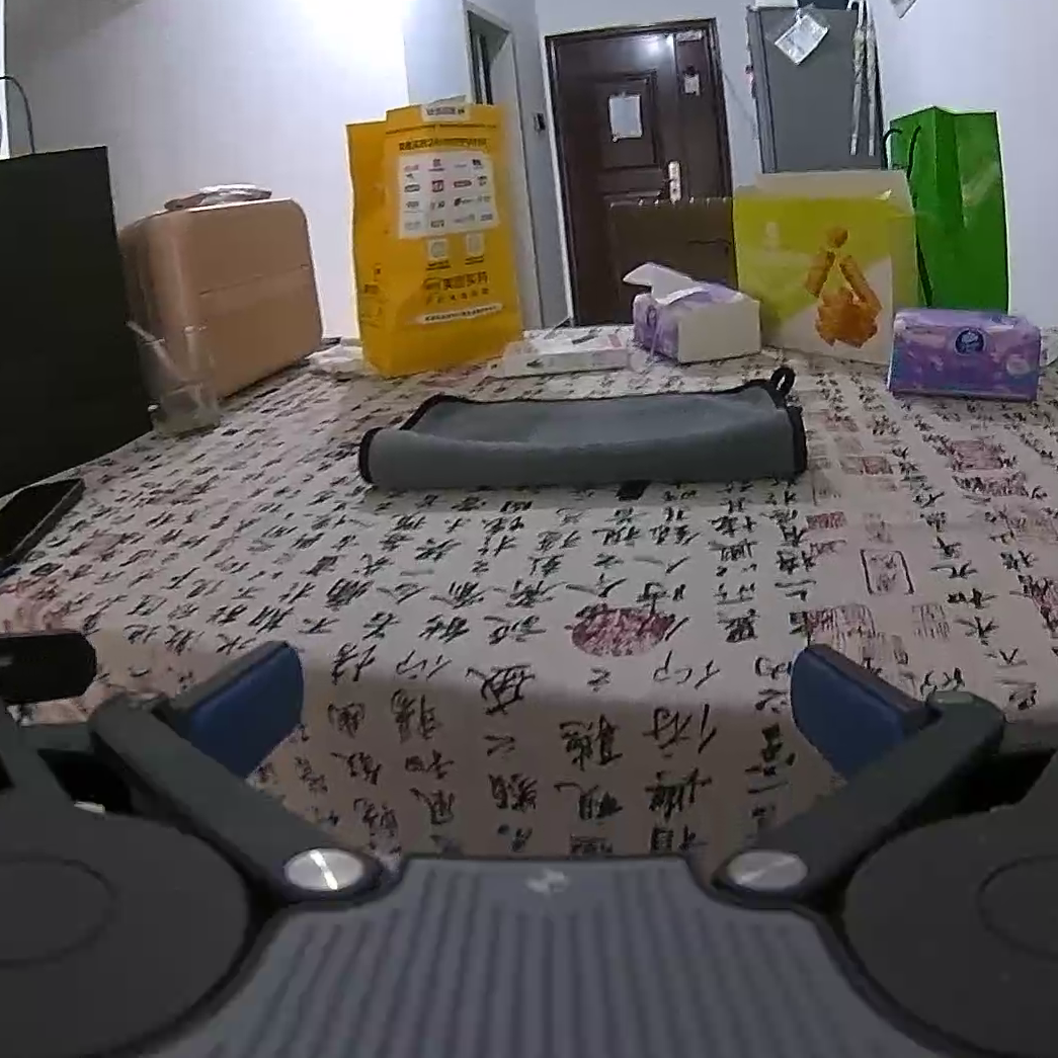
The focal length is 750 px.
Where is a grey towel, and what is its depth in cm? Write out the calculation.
Location: (736, 433)
Edges: (360, 457), (801, 421)
Size in the image = sqrt((801 - 360)^2 + (457 - 421)^2) = 442 px
Physical size ≈ 28.6 cm
Depth = focal length * physical size / size in the image = 750 * 28.6 / 442 = 48.5 cm
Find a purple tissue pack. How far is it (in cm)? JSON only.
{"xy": [944, 351], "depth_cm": 56.5}
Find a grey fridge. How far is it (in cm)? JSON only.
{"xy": [803, 100], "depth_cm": 290.3}
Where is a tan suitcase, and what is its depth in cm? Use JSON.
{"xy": [230, 269], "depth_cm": 81.1}
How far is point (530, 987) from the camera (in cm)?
4.3
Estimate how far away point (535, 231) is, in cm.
472.8
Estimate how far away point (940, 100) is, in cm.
184.6
